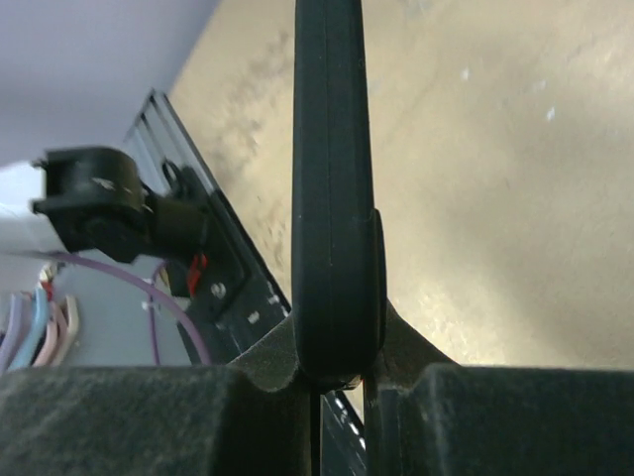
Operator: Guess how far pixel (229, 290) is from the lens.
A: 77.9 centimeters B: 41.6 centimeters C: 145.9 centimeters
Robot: B
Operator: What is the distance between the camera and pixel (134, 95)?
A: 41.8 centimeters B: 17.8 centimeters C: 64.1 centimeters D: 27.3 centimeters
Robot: C
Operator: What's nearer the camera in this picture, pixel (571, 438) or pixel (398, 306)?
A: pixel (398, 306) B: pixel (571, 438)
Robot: B
